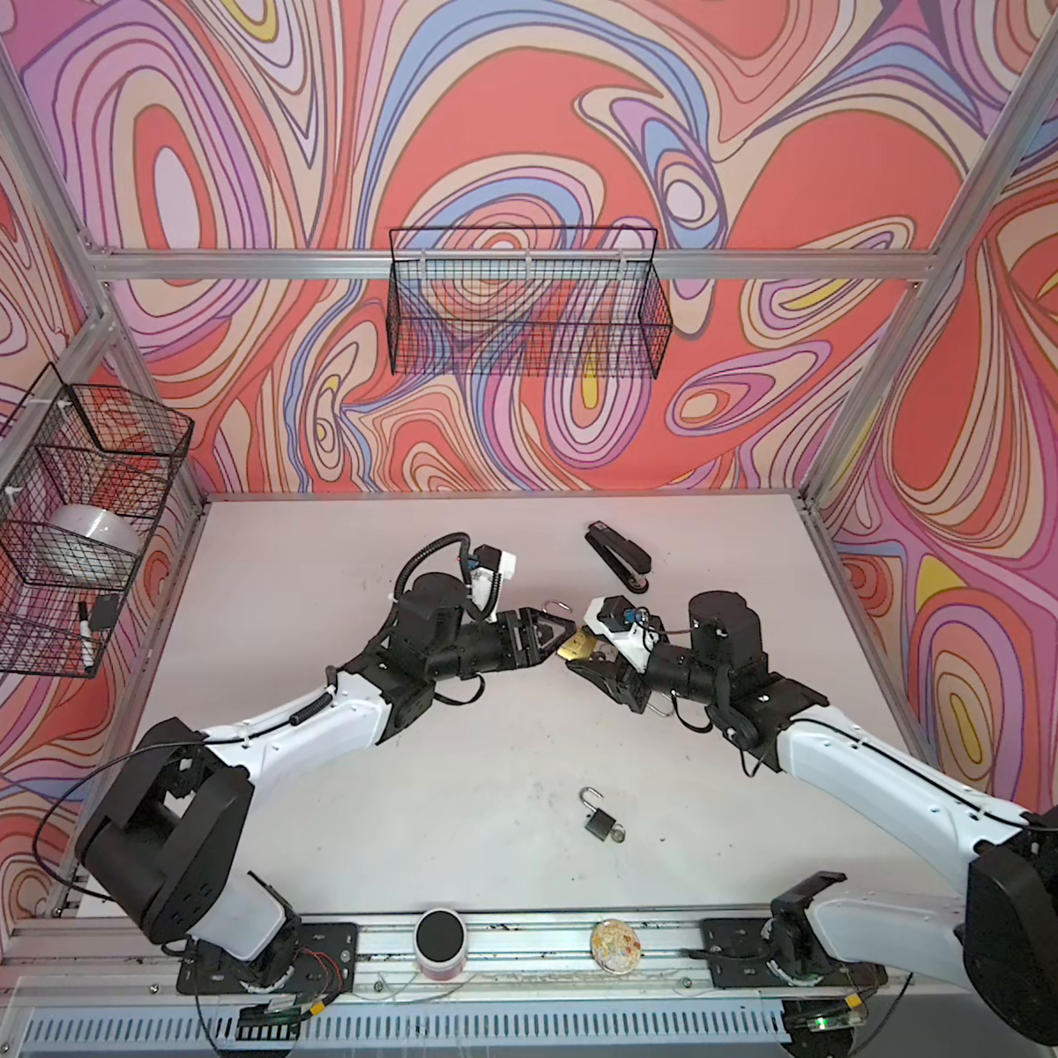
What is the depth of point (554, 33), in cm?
76.1
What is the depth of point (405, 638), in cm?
65.8
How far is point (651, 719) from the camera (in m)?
0.948
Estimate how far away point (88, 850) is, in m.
0.451
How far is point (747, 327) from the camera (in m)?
1.040
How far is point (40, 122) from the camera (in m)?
0.792
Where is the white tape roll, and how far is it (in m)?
(95, 544), 0.707 m
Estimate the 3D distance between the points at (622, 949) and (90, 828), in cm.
59.3
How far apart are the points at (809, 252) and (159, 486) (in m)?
0.964
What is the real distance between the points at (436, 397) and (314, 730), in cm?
73.0
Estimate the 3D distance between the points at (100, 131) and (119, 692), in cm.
77.5
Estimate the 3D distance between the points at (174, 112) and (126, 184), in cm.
11.9
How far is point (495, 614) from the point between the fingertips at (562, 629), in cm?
11.0
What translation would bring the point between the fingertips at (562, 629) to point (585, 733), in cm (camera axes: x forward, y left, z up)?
13.9, -5.3, -16.5
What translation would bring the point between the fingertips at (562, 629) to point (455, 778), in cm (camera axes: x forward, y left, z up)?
9.4, 13.4, -21.6
